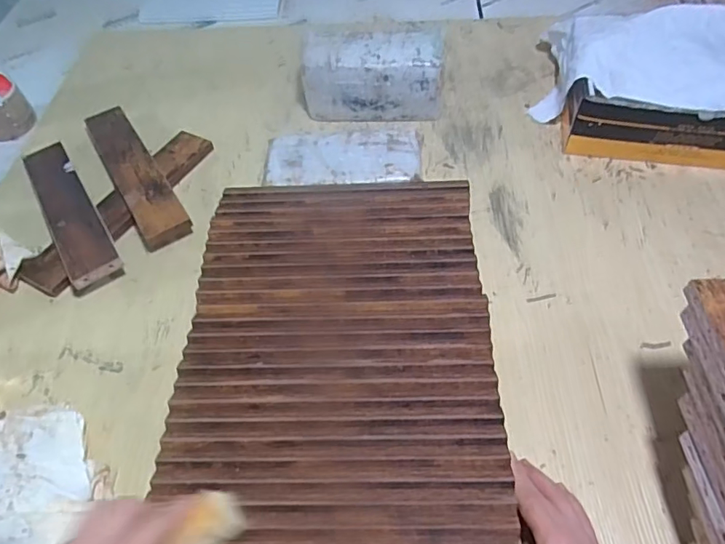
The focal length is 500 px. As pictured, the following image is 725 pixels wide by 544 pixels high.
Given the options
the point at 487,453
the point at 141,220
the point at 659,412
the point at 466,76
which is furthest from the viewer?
the point at 466,76

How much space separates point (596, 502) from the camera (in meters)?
0.465

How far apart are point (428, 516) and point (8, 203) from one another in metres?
0.710

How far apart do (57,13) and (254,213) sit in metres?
0.844

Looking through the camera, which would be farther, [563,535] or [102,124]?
[102,124]

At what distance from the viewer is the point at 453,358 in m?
0.499

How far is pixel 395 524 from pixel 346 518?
0.134 ft

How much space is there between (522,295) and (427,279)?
13.1cm

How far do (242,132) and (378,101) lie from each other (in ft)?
0.732

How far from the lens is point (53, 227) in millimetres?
666

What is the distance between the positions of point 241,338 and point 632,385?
0.411 m

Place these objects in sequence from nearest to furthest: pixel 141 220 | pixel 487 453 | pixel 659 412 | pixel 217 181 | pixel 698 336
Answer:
pixel 698 336 < pixel 487 453 < pixel 659 412 < pixel 141 220 < pixel 217 181

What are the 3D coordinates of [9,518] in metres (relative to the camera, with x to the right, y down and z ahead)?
(-0.307, 0.214, 0.439)

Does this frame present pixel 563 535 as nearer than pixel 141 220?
Yes

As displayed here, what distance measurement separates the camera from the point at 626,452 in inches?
19.24

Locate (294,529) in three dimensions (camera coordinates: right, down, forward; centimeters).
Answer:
(-5.6, 21.1, 41.3)

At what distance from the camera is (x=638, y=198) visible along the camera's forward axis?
69.0 centimetres

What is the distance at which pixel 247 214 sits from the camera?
2.032 feet

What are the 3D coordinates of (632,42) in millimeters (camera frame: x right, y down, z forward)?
(385, -327, 718)

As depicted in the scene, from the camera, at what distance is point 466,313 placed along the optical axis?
1.729 feet

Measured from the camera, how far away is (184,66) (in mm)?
921

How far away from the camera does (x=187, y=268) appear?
661 mm

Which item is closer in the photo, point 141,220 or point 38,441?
point 38,441
